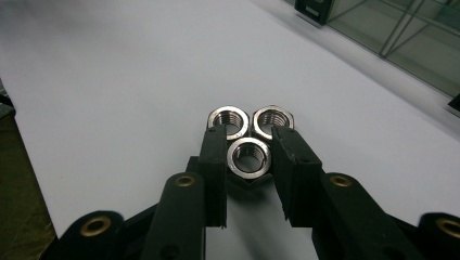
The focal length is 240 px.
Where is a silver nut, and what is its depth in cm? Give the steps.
Pixel: (229, 116)
Endpoints: (207, 123), (248, 123)
Size in the image = 248 − 207 = 41 px
True size ≈ 1.8 cm
Distance = focal length × true size ÷ size in the image = 240 × 1.8 ÷ 41 = 10.5 cm
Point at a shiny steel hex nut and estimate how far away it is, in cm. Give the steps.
Pixel: (247, 146)
Endpoints: (248, 138), (248, 179)
Size in the image = 179 − 138 = 41 px
True size ≈ 1.7 cm
Distance = focal length × true size ÷ size in the image = 240 × 1.7 ÷ 41 = 10.0 cm
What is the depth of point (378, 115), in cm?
13.1
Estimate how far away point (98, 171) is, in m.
0.118
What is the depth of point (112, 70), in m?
0.157
